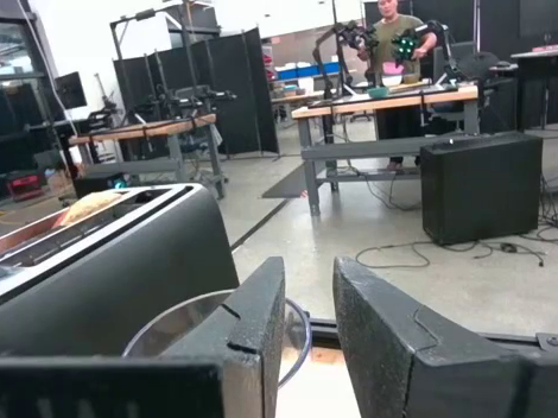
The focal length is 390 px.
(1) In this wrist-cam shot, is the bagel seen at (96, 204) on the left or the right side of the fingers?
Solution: Left
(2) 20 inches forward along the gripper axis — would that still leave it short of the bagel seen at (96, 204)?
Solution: No
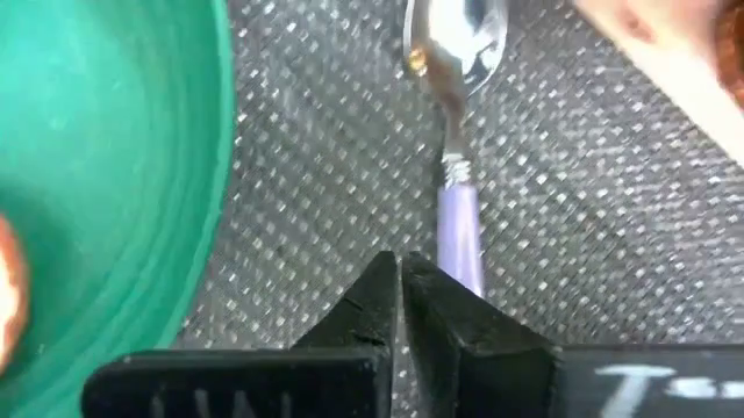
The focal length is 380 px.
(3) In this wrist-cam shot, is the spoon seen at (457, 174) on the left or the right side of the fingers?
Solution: Right
